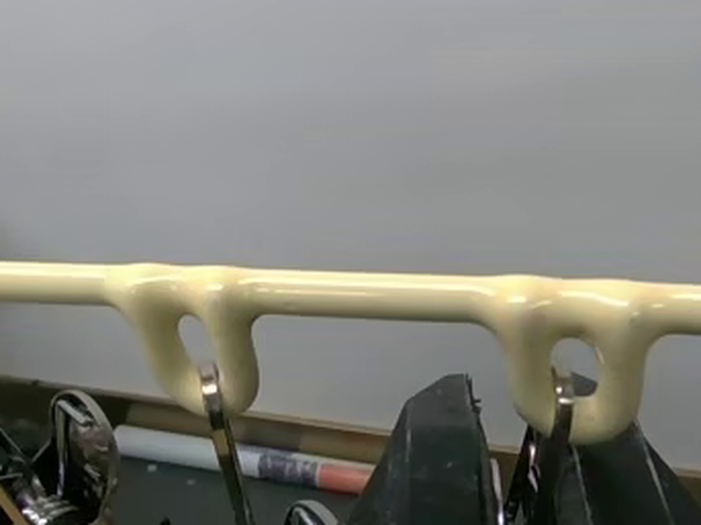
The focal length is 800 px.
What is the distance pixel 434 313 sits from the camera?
0.255ft

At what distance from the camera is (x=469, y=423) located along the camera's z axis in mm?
83

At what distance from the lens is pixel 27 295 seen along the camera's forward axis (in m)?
0.100

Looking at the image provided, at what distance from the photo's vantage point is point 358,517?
0.240 feet

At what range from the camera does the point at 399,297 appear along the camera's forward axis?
0.258 ft

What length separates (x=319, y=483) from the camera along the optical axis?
107.3 centimetres
